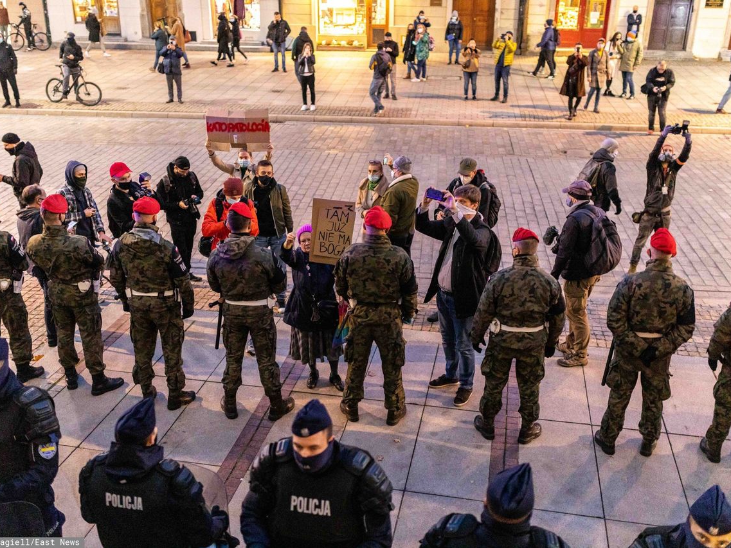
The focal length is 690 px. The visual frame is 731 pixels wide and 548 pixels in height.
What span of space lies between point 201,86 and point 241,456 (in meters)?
17.6

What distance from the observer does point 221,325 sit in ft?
23.4

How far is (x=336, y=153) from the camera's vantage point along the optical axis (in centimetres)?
1513

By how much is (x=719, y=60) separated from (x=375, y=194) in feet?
69.9

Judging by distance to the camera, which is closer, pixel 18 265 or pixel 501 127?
pixel 18 265

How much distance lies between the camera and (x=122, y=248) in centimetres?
624

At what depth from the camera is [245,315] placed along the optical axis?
20.2 feet

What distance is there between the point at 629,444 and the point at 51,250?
18.2 feet

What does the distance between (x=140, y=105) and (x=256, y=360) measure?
1369cm

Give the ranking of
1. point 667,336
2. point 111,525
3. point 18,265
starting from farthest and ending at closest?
point 18,265
point 667,336
point 111,525

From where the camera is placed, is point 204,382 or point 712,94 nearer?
point 204,382

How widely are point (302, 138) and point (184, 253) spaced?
7.76m

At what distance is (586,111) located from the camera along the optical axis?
18676mm

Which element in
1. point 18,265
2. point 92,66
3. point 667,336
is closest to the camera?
point 667,336

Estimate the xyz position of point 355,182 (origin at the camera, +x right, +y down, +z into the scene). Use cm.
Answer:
(-20, -173, 1313)

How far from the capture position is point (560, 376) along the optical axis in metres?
7.29

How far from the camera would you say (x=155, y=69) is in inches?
910

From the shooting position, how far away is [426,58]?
21.8 meters

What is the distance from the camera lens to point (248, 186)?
8.52 m

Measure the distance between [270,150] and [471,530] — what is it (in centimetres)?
680

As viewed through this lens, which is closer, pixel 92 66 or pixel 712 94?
pixel 712 94

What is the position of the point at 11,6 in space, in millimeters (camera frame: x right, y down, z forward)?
(-14160, -10735, 27688)

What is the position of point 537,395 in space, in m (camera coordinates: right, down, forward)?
(1.51, 1.06, 6.06)
